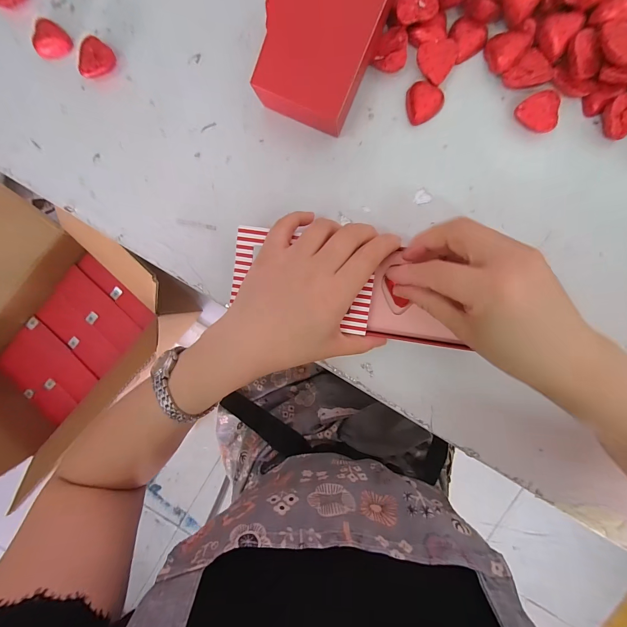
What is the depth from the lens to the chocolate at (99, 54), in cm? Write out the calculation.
Edge pixels: (94, 35), (94, 79)
Real size across the line of sight: about 3.9 cm
Apparent size = 79 - 35 = 44 px
Focal length: about 300 px
Distance = focal length * real size / apparent size = 300 * 3.9 / 44 = 26.6 cm
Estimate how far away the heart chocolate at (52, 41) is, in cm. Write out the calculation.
Edge pixels: (47, 18), (47, 60)
Real size across the line of sight: about 3.8 cm
Apparent size = 60 - 18 = 42 px
Distance = focal length * real size / apparent size = 300 * 3.8 / 42 = 27.1 cm
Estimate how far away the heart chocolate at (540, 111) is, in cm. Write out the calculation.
Edge pixels: (513, 111), (559, 111)
Real size across the line of sight: about 3.8 cm
Apparent size = 559 - 513 = 46 px
Distance = focal length * real size / apparent size = 300 * 3.8 / 46 = 24.8 cm
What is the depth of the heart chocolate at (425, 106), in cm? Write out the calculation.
Edge pixels: (423, 80), (423, 123)
Real size across the line of sight: about 3.7 cm
Apparent size = 123 - 80 = 43 px
Distance = focal length * real size / apparent size = 300 * 3.7 / 43 = 25.8 cm
